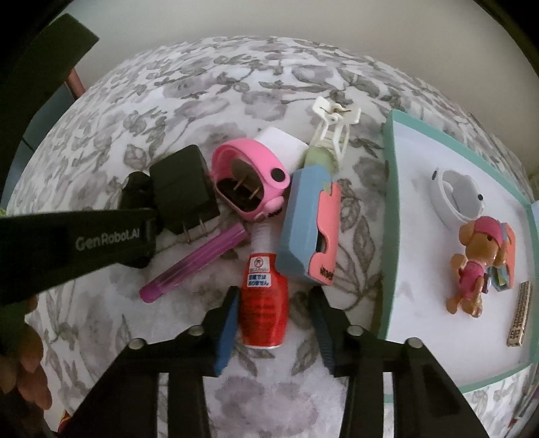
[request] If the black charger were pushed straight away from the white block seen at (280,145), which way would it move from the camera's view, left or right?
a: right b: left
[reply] b
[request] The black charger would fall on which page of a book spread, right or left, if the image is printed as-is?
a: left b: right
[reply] a
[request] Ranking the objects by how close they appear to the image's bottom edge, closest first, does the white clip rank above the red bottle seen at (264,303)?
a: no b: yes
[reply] a
